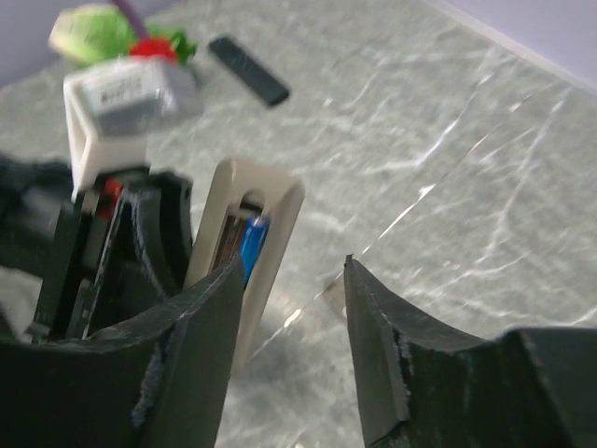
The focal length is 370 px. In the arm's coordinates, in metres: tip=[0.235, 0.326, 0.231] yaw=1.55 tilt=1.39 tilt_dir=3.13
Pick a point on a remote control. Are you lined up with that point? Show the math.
Remote control: at (244, 246)
Going straight down, the gripper lands at: (305, 356)
Gap right in the picture ≈ -0.027 m
Gap up in the picture ≈ 0.025 m
Picture right, in the arm's axes = (cos(yaw), sin(yaw)) = (cos(1.55), sin(1.55)) = (0.021, 1.000)
Picture up, in the arm's axes = (-sin(yaw), cos(yaw)) = (-1.000, 0.021)
Move = gap right * picture right + gap up * picture up = -0.027 * (0.021, 1.000) + 0.025 * (-1.000, 0.021) = (-0.026, -0.026) m
Target = tip + move = (0.235, 0.326) + (-0.026, -0.026) = (0.209, 0.300) m
Distance to move = sqrt((-0.026)^2 + (-0.026)^2) = 0.037 m
Lined up (within 0.02 m)? 0.037 >= 0.02, so no
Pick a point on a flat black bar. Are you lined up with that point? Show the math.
Flat black bar: at (249, 71)
Going straight down, the gripper lands at: (305, 356)
Gap right in the picture ≈ -0.079 m
Gap up in the picture ≈ 0.367 m
Picture right, in the arm's axes = (cos(yaw), sin(yaw)) = (cos(1.55), sin(1.55)) = (0.021, 1.000)
Picture up, in the arm's axes = (-sin(yaw), cos(yaw)) = (-1.000, 0.021)
Move = gap right * picture right + gap up * picture up = -0.079 * (0.021, 1.000) + 0.367 * (-1.000, 0.021) = (-0.369, -0.071) m
Target = tip + move = (0.235, 0.326) + (-0.369, -0.071) = (-0.134, 0.255) m
Distance to move = sqrt((-0.369)^2 + (-0.071)^2) = 0.376 m
Lined up (within 0.02 m)? 0.376 >= 0.02, so no
